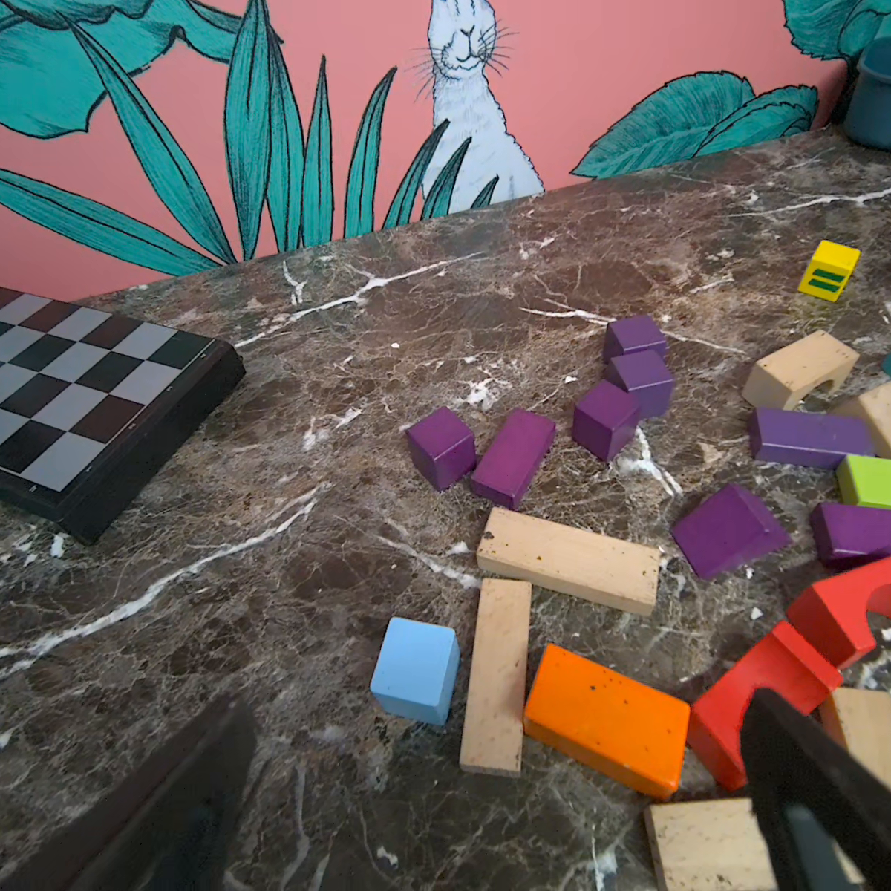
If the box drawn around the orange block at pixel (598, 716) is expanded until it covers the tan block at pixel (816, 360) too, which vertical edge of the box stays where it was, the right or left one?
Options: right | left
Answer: left
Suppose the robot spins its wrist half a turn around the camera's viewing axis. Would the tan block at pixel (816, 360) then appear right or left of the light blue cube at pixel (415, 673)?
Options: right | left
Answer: left
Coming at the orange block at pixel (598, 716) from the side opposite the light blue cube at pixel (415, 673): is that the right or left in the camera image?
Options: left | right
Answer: right
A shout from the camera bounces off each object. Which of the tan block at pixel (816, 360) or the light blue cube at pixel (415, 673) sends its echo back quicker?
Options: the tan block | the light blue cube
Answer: the light blue cube
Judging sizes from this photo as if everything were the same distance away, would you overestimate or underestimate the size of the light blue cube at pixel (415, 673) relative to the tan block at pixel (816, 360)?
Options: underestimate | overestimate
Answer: overestimate
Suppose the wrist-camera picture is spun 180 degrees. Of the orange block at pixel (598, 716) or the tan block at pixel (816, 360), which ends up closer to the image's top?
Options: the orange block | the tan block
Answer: the orange block
